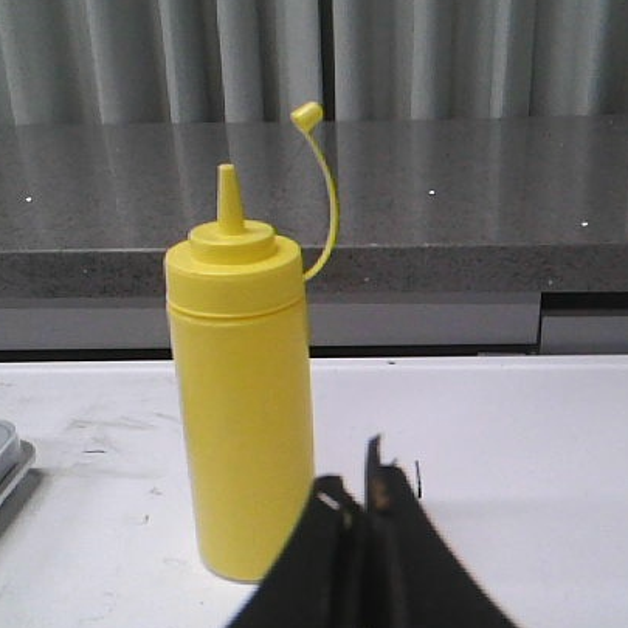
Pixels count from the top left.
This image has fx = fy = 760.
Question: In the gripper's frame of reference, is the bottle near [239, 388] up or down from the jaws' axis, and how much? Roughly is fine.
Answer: 0.07 meters down

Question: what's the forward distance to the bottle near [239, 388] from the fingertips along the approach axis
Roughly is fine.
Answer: 0.20 meters

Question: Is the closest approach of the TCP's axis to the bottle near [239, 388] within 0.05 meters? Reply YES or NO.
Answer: NO

